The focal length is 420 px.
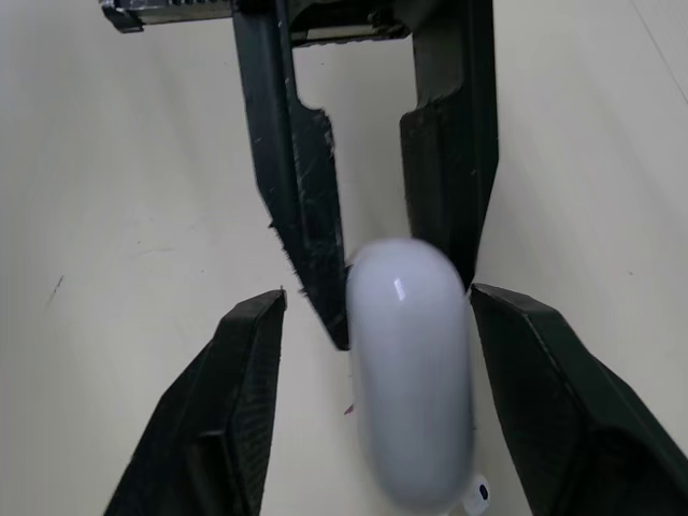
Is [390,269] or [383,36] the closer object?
[390,269]

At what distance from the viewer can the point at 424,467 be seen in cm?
7.6

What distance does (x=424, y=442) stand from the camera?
7.6 cm

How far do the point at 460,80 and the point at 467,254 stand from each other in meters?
0.036

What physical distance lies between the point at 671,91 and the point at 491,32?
0.228 meters

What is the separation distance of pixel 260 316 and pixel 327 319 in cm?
1.4

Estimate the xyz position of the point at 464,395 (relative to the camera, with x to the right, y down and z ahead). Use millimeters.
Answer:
(23, 26, 80)

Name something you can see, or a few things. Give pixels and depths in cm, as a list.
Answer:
- case (411, 367): 7.6 cm

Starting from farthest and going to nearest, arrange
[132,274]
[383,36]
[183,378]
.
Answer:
1. [132,274]
2. [383,36]
3. [183,378]

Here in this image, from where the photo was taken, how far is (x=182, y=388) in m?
0.066

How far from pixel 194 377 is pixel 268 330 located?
19 mm

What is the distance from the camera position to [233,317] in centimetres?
8.0

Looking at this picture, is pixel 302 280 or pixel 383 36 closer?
pixel 302 280

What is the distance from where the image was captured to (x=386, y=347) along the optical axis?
7.7cm

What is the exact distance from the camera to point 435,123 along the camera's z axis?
90mm

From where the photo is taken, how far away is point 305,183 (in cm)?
7.9

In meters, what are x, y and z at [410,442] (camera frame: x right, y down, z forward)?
(0.012, 0.033, 0.076)

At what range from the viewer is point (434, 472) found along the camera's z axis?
7.6 cm
